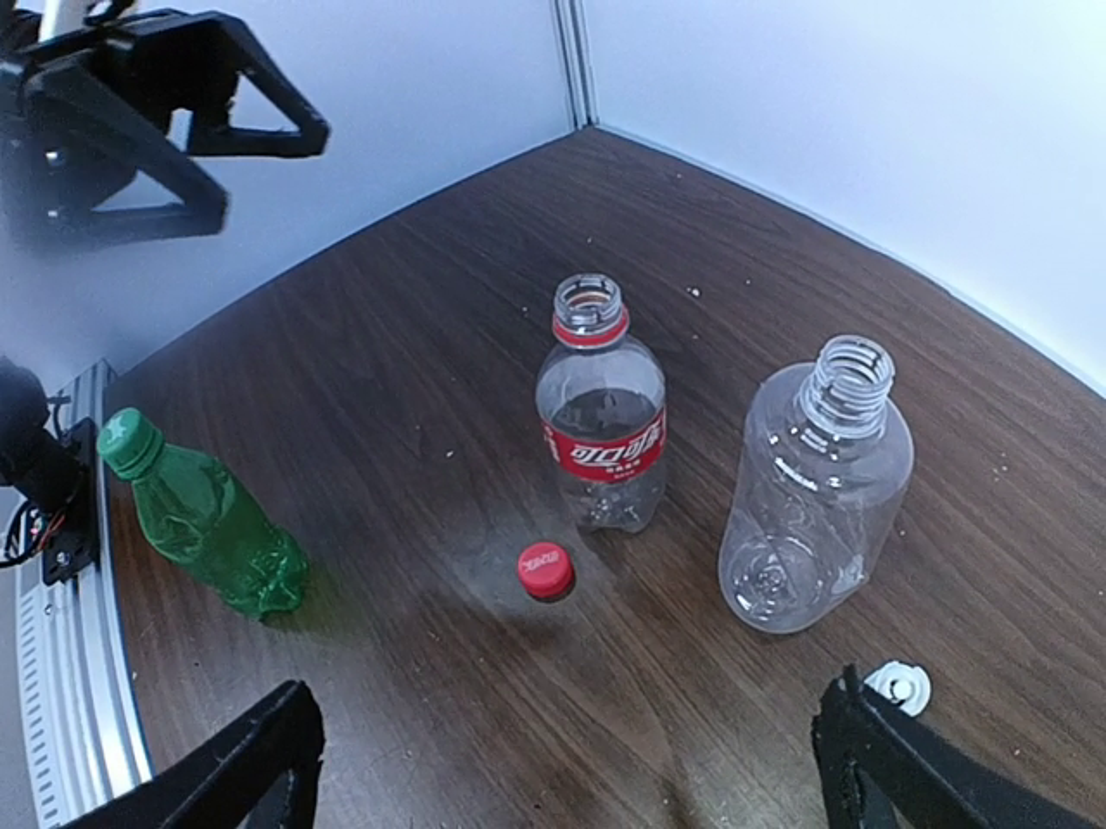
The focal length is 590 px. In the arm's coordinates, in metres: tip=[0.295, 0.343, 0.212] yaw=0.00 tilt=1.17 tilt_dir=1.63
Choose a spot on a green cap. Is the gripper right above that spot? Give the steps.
Green cap: pixel (128, 444)
Where the gripper would land: (628, 807)
Error right in the picture ≈ -0.207 m
Error up in the picture ≈ 0.115 m
Picture right, in the arm's axes = (cos(yaw), sin(yaw)) = (cos(0.00), sin(0.00)) = (1.000, 0.000)
Picture up, in the arm's axes = (-sin(yaw), cos(yaw)) = (0.000, 1.000)
Move = error right × picture right + error up × picture up = -0.207 × (1.000, 0.000) + 0.115 × (0.000, 1.000) = (-0.207, 0.115) m
Target = tip + move = (0.295, 0.343) + (-0.207, 0.115) = (0.088, 0.458) m
Length of the move = √((-0.207)² + 0.115²) = 0.237 m
Lined up (within 0.02 m)? 0.237 ≥ 0.02, so no
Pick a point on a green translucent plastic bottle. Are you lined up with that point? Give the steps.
Green translucent plastic bottle: pixel (201, 518)
Where the gripper would land: (628, 807)
Error right in the picture ≈ -0.199 m
Error up in the picture ≈ 0.112 m
Picture right, in the arm's axes = (cos(yaw), sin(yaw)) = (cos(0.00), sin(0.00)) = (1.000, 0.000)
Picture up, in the arm's axes = (-sin(yaw), cos(yaw)) = (0.000, 1.000)
Move = error right × picture right + error up × picture up = -0.199 × (1.000, 0.000) + 0.112 × (0.000, 1.000) = (-0.199, 0.112) m
Target = tip + move = (0.295, 0.343) + (-0.199, 0.112) = (0.096, 0.455) m
Length of the move = √((-0.199)² + 0.112²) = 0.228 m
Lined up (within 0.02 m)? 0.228 ≥ 0.02, so no
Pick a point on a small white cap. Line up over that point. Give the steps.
Small white cap: pixel (904, 683)
Where the gripper would land: (628, 807)
Error right in the picture ≈ 0.138 m
Error up in the picture ≈ 0.037 m
Picture right, in the arm's axes = (cos(yaw), sin(yaw)) = (cos(0.00), sin(0.00)) = (1.000, 0.000)
Picture up, in the arm's axes = (-sin(yaw), cos(yaw)) = (0.000, 1.000)
Move = error right × picture right + error up × picture up = 0.138 × (1.000, 0.000) + 0.037 × (0.000, 1.000) = (0.138, 0.037) m
Target = tip + move = (0.295, 0.343) + (0.138, 0.037) = (0.433, 0.380) m
Length of the move = √(0.138² + 0.037²) = 0.143 m
Lined up before the move (within 0.02 m)? 0.143 ≥ 0.02, so no
